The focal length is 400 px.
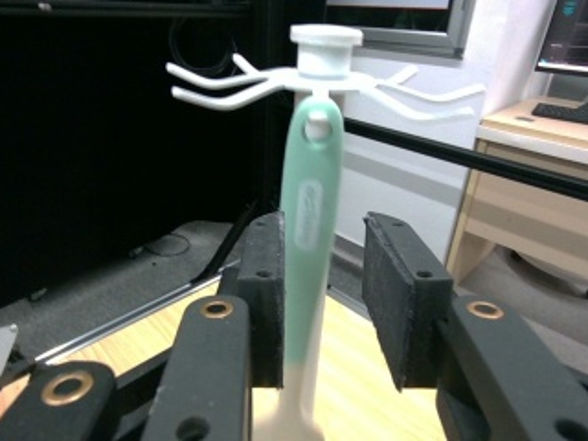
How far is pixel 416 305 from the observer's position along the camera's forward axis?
0.07 m

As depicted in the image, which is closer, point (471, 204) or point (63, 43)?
point (63, 43)

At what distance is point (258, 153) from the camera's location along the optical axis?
1.58 metres

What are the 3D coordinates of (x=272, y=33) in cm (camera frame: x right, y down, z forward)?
(-6.3, -55.5, 118.5)

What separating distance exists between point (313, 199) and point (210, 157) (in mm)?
1857

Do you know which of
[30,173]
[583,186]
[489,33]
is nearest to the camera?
[583,186]

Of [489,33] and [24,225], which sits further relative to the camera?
[24,225]

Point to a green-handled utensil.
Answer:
(307, 241)

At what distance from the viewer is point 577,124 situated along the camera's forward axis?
128.7cm

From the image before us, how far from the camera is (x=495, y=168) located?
1.01 metres

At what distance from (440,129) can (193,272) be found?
117.1 centimetres

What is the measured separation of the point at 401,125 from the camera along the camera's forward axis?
1493 millimetres

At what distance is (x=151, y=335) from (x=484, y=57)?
1.22 metres

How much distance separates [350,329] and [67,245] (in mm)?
1278

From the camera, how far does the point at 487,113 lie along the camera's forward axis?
1327mm

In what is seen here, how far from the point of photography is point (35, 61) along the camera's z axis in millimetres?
1189

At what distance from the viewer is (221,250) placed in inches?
65.82

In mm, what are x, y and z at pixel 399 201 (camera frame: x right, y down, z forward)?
(427, -78, 1617)
